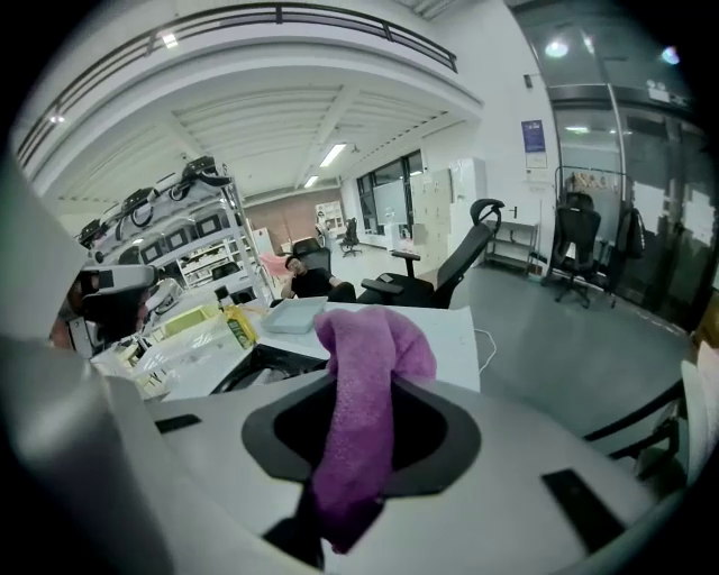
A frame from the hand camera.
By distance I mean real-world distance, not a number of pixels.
Give me the direct distance from the spot at pixel (x=320, y=139) to the spot at pixel (x=382, y=212).
=> roughly 3.05 metres
Depth check: which is nearer the camera, the spot at pixel (x=320, y=139) or the spot at pixel (x=382, y=212)?
=> the spot at pixel (x=320, y=139)
How far off is the spot at pixel (x=391, y=263) from whoever took this picture?
=> roughly 3.80 metres
